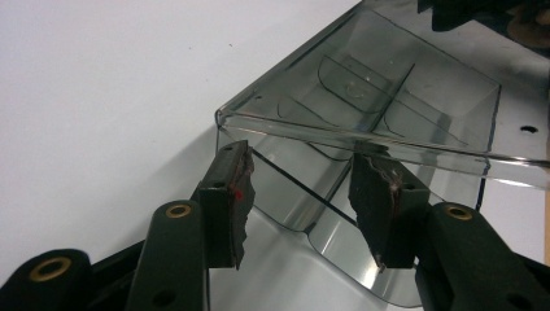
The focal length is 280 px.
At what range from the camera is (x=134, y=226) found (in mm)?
137

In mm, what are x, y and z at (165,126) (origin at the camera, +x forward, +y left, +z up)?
(174, 68, 18)

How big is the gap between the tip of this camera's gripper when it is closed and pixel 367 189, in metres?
0.035

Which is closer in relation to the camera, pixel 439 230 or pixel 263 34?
pixel 439 230

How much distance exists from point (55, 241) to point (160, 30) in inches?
6.72

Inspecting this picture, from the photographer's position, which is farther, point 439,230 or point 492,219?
point 492,219

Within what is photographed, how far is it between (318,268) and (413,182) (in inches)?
3.54

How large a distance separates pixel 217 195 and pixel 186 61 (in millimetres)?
170

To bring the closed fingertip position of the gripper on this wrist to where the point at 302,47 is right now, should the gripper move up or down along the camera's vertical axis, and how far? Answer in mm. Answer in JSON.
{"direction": "up", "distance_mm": 75}

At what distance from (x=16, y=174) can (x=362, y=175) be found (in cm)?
16.4

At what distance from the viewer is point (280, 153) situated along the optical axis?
0.181 meters

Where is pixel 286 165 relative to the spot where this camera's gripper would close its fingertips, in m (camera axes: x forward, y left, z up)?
(0.064, 0.003, 0.002)

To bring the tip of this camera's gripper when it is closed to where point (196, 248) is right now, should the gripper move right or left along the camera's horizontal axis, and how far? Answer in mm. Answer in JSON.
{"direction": "left", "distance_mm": 26}

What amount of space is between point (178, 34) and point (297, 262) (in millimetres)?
196

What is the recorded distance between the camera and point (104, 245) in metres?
0.129

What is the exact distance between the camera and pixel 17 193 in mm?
133

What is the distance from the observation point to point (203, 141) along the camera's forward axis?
0.571 ft

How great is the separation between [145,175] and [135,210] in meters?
0.020

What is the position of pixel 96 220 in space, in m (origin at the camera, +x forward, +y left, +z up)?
(0.135, 0.086, -0.031)

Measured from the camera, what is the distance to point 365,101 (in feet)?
0.751

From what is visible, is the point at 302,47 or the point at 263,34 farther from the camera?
the point at 263,34

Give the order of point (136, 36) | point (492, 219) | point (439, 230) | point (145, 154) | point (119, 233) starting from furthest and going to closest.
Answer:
1. point (136, 36)
2. point (492, 219)
3. point (145, 154)
4. point (119, 233)
5. point (439, 230)

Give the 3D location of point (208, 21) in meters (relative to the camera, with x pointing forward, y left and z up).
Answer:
(0.246, 0.059, 0.118)

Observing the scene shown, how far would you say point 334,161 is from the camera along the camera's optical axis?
0.187 metres

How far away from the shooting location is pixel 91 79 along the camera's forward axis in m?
0.181

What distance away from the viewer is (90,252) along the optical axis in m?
0.127

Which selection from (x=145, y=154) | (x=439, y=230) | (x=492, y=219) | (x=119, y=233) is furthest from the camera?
(x=492, y=219)
